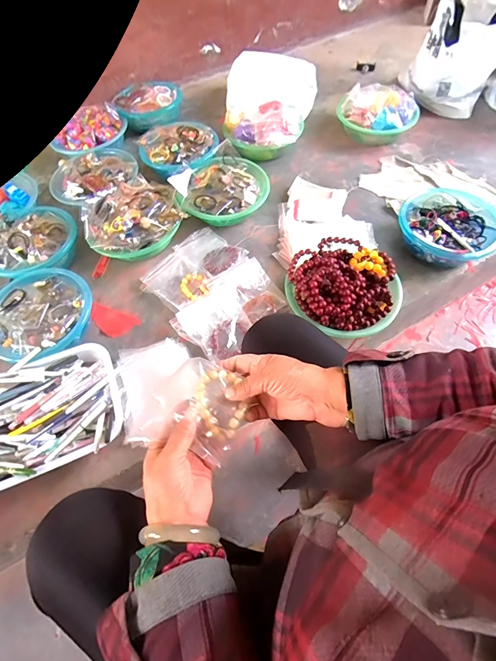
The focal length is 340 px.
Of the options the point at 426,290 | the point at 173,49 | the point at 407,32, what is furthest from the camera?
the point at 407,32

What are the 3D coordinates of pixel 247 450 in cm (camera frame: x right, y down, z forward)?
(-0.2, 28.5, 79.5)

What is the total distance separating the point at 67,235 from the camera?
2.744 ft

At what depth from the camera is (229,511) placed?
2.418 ft

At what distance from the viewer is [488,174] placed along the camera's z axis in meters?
0.954

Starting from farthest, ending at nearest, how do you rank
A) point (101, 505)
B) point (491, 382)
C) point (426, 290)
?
1. point (426, 290)
2. point (101, 505)
3. point (491, 382)

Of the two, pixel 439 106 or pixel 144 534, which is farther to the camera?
pixel 439 106

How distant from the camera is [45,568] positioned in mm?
327

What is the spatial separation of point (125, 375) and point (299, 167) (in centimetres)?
78.2

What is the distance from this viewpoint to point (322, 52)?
140.1cm

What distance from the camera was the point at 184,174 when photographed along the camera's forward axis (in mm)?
894

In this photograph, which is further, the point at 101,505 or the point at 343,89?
the point at 343,89

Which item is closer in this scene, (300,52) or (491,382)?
(491,382)

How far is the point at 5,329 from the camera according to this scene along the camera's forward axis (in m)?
0.687

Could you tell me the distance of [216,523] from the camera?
0.735m

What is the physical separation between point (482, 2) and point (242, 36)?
809 mm

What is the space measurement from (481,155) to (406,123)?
0.829 ft

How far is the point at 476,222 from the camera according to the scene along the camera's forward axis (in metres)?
0.836

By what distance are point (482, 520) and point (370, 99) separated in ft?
3.886

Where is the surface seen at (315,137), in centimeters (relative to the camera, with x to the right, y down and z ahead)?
(21.8, -62.8, 109.3)

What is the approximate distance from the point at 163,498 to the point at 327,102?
1.366 meters

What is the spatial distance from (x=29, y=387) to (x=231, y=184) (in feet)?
2.161

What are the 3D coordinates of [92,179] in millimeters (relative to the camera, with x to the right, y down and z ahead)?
(-415, -403, 899)
